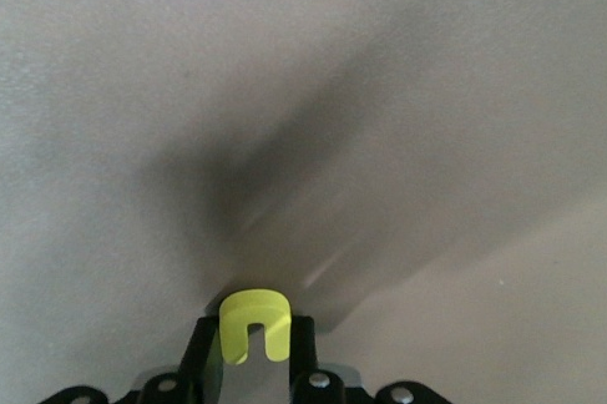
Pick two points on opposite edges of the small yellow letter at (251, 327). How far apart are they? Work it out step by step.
Actual size ≈ 2.2 cm
Opposite edges: (218, 327), (289, 327)
Size in pixels = 289 - 218 = 71 px
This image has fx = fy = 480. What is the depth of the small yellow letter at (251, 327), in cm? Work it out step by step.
Depth = focal length × actual size / size in pixels = 480 × 2.2 / 71 = 14.9 cm
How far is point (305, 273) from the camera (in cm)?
15.5
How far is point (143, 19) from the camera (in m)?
0.115
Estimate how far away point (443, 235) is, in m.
0.154
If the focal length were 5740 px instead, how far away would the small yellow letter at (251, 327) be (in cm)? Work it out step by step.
Depth = focal length × actual size / size in pixels = 5740 × 2.2 / 71 = 177.9 cm
